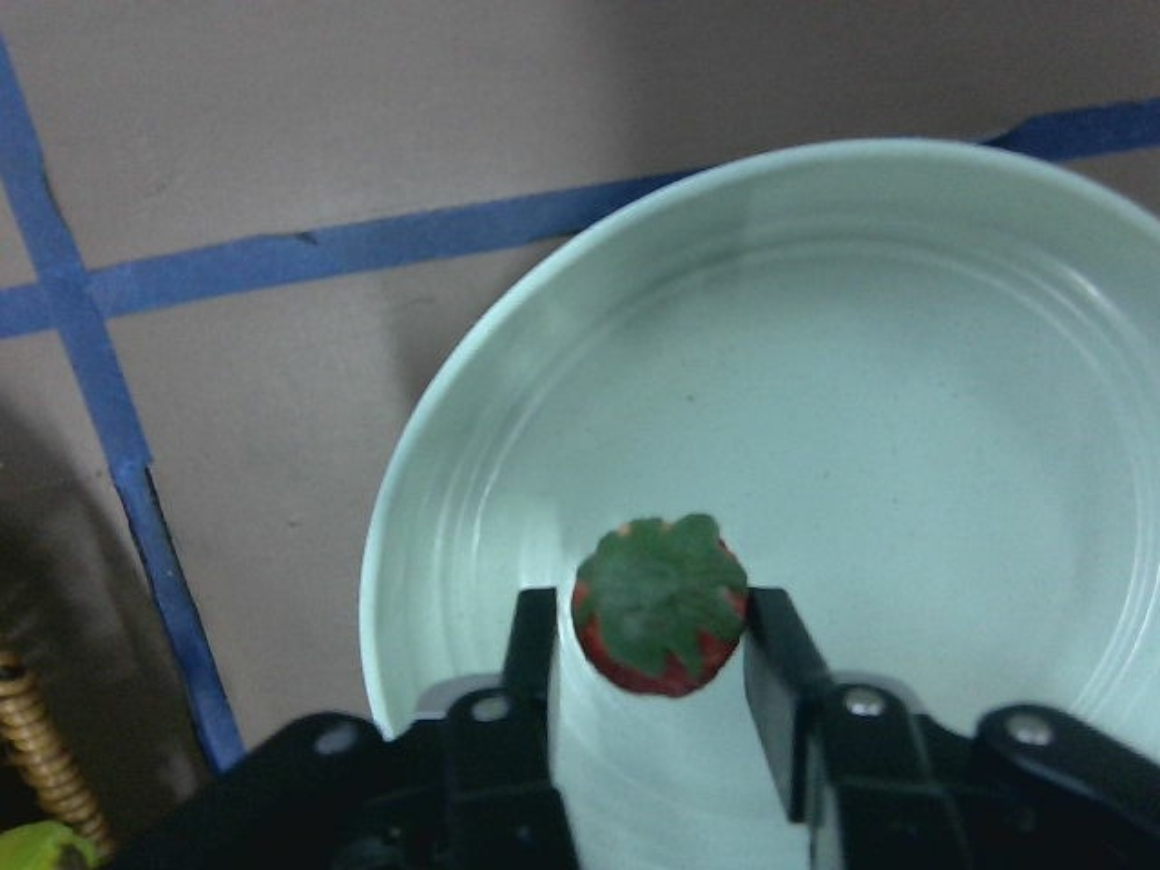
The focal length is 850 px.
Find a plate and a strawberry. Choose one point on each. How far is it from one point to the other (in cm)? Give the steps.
Plate: pixel (867, 352), depth ≈ 17.6 cm
Strawberry: pixel (658, 597), depth ≈ 14.9 cm
Difference across the image ≈ 6.4 cm
Depth difference = 17.6 - 14.9 = 2.7 cm
Total distance = √(difference across the image² + depth difference²) = √(6.4² + 2.7²) = 6.9 cm
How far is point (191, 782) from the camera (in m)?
0.208
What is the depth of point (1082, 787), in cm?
9.3
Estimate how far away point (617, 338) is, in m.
0.167
